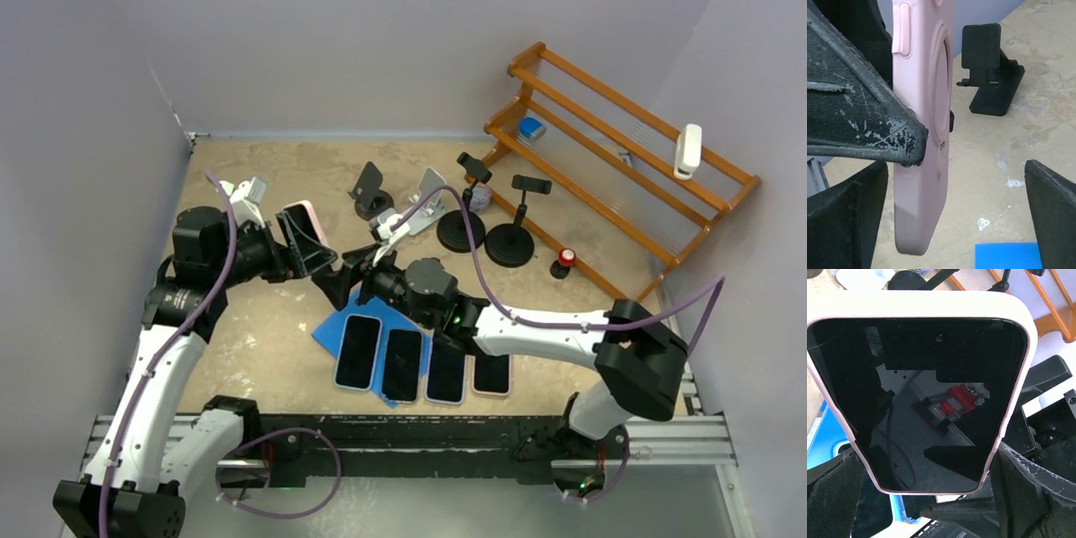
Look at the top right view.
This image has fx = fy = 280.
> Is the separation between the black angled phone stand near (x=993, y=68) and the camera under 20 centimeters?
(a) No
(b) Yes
(a) No
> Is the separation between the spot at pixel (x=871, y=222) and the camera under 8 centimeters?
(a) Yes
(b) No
(b) No
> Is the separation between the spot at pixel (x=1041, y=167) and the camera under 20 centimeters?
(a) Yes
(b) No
(a) Yes
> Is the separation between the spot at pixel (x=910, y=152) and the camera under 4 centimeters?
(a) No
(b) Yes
(a) No
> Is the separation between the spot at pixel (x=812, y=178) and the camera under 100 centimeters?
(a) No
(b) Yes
(b) Yes
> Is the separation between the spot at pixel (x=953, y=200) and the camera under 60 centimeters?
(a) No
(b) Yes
(b) Yes
